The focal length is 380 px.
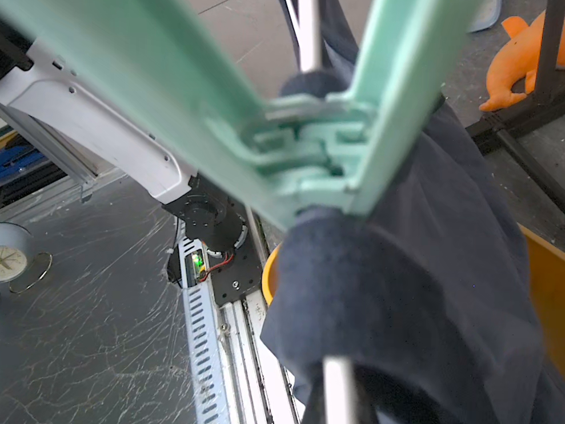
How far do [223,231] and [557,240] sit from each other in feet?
1.429

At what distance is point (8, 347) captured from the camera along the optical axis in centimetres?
67.3

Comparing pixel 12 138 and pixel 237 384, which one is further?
pixel 12 138

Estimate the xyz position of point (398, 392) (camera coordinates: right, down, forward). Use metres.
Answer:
(0.025, 0.035, 0.080)

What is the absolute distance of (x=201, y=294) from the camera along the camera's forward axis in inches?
22.95

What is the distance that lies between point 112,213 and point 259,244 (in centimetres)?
31.8

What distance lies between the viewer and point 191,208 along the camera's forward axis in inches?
20.21

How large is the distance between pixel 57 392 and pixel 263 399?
297 mm

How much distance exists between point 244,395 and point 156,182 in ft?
0.844

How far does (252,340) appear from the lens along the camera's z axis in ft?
1.712

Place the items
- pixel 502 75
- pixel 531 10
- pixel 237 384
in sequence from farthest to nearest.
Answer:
pixel 531 10 > pixel 502 75 > pixel 237 384

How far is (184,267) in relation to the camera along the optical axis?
613 mm

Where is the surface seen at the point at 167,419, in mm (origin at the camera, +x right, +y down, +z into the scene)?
(-131, 228, 510)

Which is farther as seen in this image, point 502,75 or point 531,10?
point 531,10

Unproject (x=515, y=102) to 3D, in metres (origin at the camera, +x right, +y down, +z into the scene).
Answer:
(0.353, -0.155, 0.522)

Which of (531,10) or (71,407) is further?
(531,10)

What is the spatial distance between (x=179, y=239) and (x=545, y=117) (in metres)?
0.582

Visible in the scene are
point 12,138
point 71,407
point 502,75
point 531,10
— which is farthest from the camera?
point 12,138

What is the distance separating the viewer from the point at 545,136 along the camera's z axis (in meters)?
0.490

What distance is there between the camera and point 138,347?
1.902 feet

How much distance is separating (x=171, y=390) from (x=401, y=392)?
50.2 cm

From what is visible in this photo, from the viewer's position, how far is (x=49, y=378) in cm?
61.3

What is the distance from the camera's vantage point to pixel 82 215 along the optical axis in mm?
783
